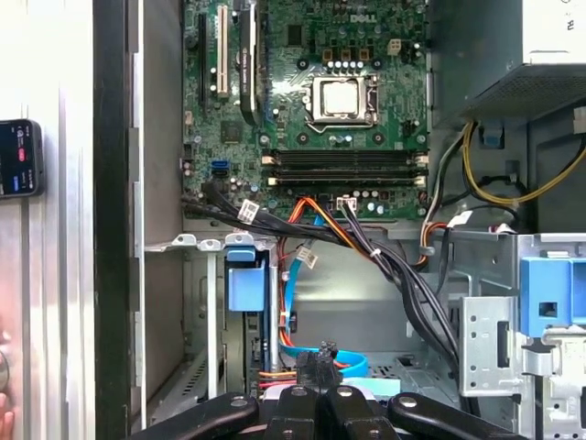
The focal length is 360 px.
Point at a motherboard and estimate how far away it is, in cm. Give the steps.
Position in the image: (306, 91)
Opposite edges: (184, 110), (427, 110)
Apparent size = 427 - 184 = 243 px
Actual size ≈ 24.5 cm
Depth = focal length * actual size / apparent size = 360 * 24.5 / 243 = 36.3 cm
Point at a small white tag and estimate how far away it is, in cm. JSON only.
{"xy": [249, 210], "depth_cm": 29.3}
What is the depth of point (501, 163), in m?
0.38
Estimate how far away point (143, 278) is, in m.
0.21
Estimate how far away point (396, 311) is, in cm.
38.3
